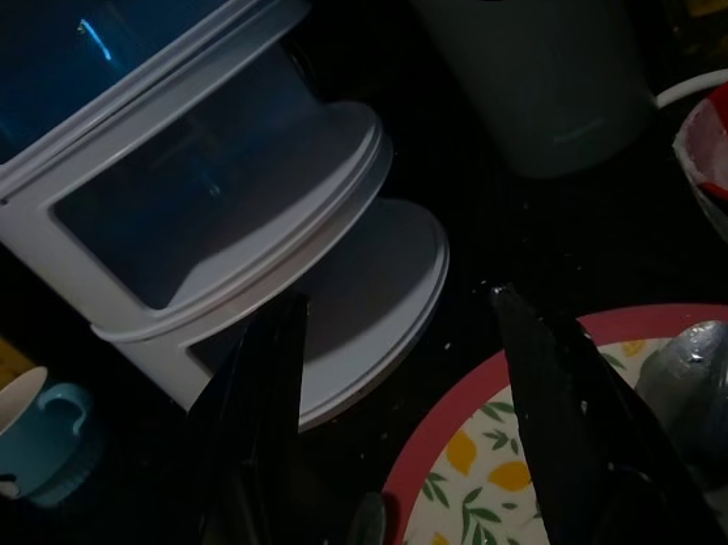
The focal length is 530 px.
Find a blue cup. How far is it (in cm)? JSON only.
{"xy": [20, 441], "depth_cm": 38.1}
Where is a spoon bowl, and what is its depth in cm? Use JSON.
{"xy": [698, 383], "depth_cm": 18.8}
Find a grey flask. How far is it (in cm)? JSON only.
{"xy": [541, 50], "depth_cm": 33.1}
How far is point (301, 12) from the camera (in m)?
0.290
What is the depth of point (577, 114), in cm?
35.4
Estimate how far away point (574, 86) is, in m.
0.344
